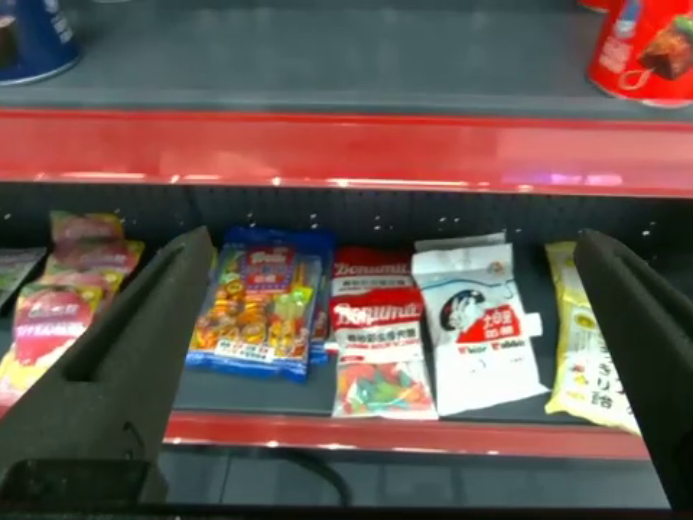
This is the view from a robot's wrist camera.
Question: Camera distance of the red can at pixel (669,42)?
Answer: 23.5cm.

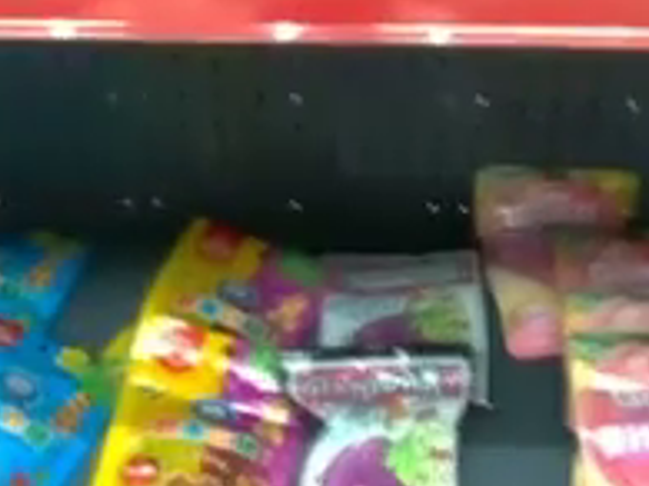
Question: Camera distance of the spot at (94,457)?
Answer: 62.6cm.

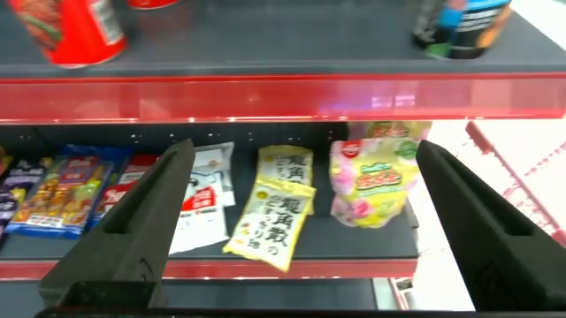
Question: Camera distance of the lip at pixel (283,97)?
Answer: 25.3cm.

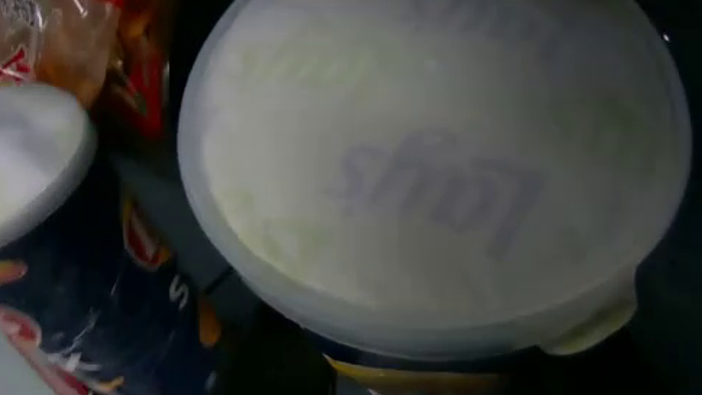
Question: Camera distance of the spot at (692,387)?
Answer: 29.1cm.

